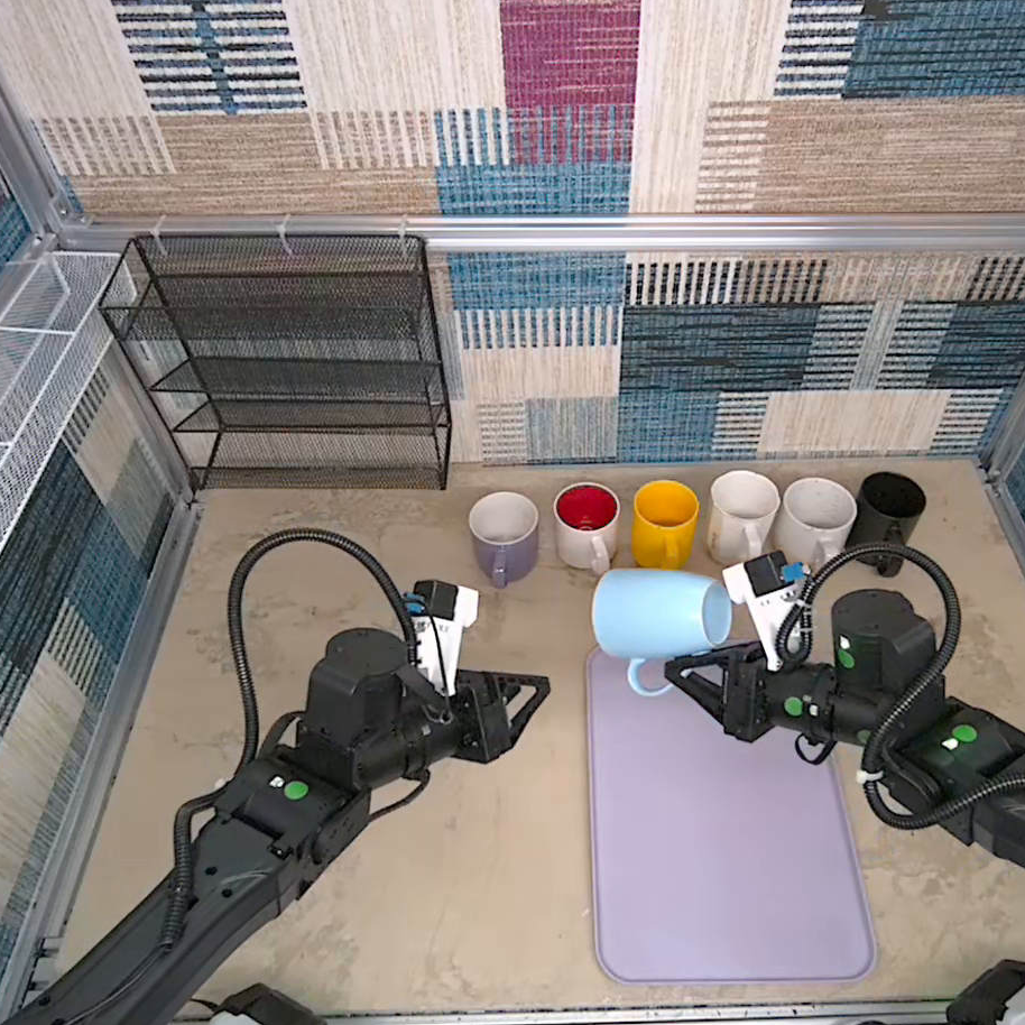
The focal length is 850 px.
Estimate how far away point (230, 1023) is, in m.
0.638
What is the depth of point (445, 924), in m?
0.842
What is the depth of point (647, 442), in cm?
125.3
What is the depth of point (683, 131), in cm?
89.8
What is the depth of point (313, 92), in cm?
85.7
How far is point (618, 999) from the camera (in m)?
0.796
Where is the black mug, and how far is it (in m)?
(889, 502), 1.070 m
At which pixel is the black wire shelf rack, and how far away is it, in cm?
(275, 362), 112.4 cm
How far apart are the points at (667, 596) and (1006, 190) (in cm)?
64.3
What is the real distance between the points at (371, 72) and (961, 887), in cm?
100.6
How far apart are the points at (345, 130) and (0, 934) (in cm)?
89.1
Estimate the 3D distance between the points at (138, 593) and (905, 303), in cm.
107.8
